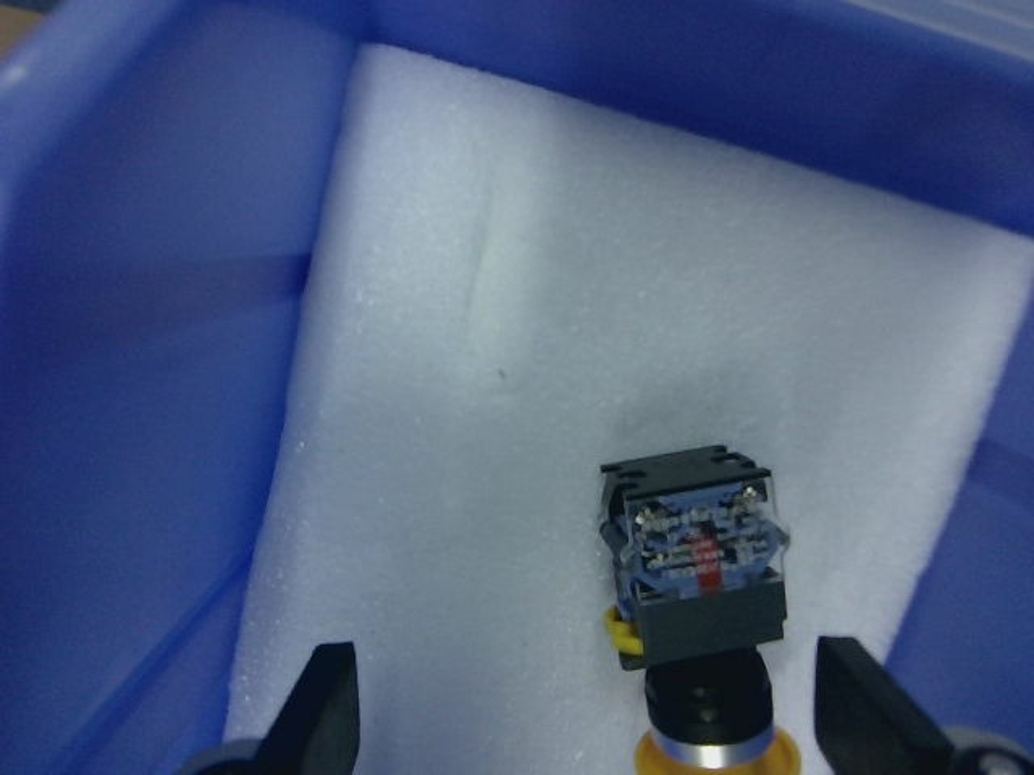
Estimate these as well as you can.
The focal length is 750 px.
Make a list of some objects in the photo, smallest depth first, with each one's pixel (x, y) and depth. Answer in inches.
blue plastic bin: [165, 163], 4.6 in
white foam sheet: [516, 291], 7.7 in

